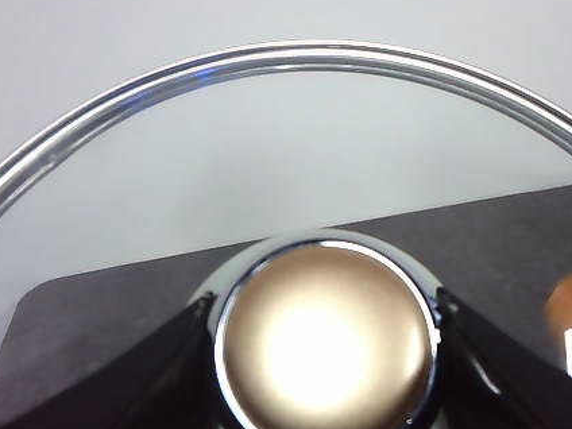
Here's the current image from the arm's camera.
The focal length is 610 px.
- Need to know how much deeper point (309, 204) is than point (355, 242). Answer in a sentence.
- Relative to the camera, point (309, 204) is deeper than point (355, 242) by 0.852 meters.
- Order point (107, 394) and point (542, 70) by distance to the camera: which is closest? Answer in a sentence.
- In the depth comparison of point (107, 394) and point (542, 70), the closer one is point (107, 394).
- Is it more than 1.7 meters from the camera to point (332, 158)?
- No
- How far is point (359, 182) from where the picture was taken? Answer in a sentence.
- The camera depth at point (359, 182) is 0.963 meters.
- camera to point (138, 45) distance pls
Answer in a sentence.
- The camera sees point (138, 45) at a depth of 0.816 meters.
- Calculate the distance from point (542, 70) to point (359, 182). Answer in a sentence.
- The Euclidean distance from point (542, 70) to point (359, 182) measures 0.328 meters.
